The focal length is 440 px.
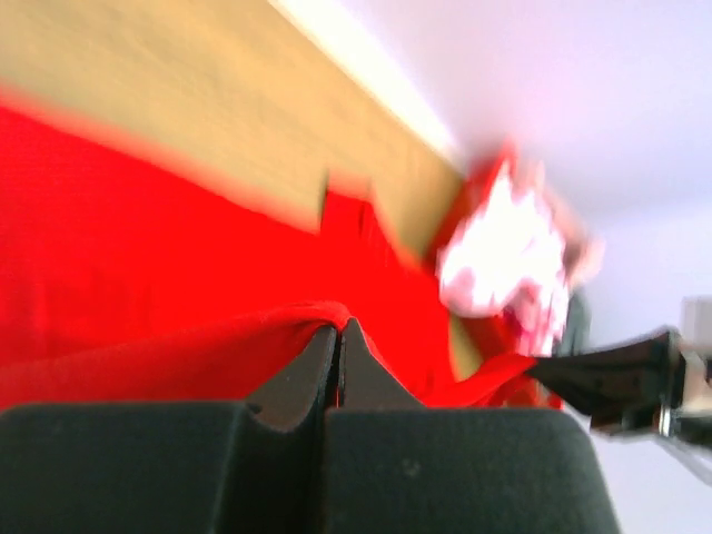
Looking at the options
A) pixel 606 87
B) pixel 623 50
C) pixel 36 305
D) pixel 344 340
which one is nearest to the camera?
pixel 344 340

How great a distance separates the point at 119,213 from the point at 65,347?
0.333 ft

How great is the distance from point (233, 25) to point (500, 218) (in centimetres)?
38.8

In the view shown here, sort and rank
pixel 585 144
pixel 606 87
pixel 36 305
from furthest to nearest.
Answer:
pixel 585 144 → pixel 606 87 → pixel 36 305

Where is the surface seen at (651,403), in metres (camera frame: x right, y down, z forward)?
(0.220, 0.098, 0.323)

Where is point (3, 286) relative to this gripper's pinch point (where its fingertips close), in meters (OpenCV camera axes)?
(-0.206, -0.010, 0.108)

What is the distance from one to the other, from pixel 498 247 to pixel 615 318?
0.47m

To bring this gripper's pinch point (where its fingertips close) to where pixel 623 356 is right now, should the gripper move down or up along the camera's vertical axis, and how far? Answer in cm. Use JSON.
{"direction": "down", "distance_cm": 4.8}

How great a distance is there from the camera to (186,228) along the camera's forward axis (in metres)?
0.36

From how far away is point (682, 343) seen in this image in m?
0.32

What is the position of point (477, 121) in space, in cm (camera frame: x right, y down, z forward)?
(18.9, -23.9, 68.9)

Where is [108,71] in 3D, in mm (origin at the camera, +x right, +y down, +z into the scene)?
(-189, -152, 326)

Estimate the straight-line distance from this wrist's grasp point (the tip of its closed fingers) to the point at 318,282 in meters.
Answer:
0.32

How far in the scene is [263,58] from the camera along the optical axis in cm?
44.5

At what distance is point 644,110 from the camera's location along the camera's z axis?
61.1cm

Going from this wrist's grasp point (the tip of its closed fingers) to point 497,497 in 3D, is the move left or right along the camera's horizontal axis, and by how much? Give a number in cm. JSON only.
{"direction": "right", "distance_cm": 1.6}

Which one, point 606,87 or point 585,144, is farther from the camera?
point 585,144

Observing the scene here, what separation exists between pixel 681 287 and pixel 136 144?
3.049 feet

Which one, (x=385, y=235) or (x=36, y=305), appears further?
(x=385, y=235)

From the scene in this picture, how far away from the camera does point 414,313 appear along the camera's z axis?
59.1cm

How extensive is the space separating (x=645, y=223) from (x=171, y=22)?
3.029 ft

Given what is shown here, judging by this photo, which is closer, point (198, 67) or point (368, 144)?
point (198, 67)

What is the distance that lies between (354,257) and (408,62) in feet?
0.95

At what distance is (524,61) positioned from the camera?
22.13 inches

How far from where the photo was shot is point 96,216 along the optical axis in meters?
0.30

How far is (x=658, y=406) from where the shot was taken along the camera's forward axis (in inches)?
12.58

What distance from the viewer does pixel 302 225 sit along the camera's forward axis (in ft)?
1.51
